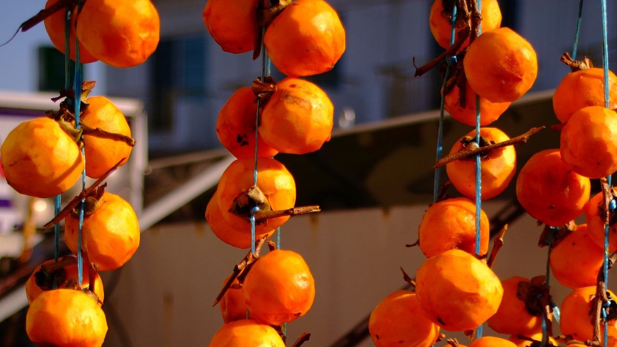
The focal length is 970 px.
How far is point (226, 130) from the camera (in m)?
0.823
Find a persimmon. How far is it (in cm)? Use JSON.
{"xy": [457, 291], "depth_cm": 73.8}
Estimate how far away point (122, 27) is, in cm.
76.3
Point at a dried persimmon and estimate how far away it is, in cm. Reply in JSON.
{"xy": [279, 287], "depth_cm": 75.2}
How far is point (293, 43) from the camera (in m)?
0.769
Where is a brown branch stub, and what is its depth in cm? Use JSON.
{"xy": [487, 147], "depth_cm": 79.7}
